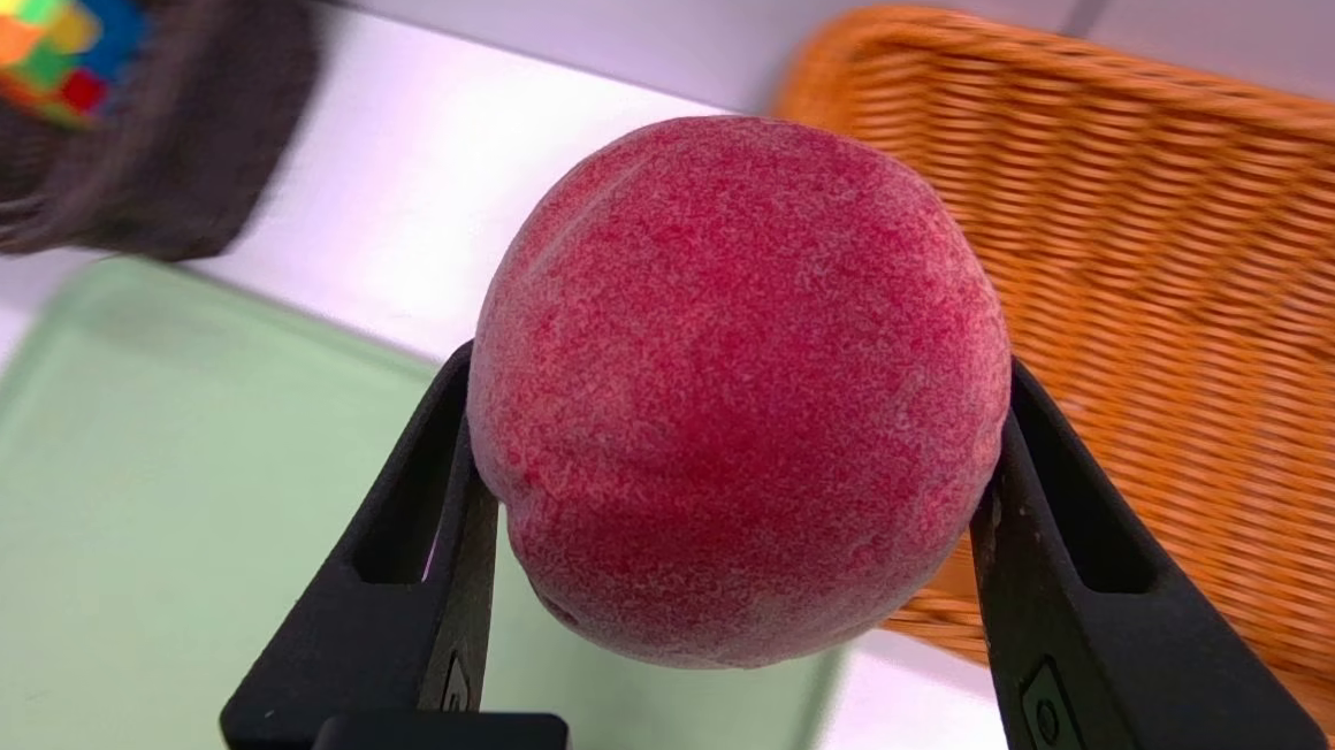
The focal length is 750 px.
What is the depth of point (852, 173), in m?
0.087
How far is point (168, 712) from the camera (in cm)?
29.2
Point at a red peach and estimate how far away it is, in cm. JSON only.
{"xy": [738, 390], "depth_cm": 7.5}
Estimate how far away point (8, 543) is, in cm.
32.0
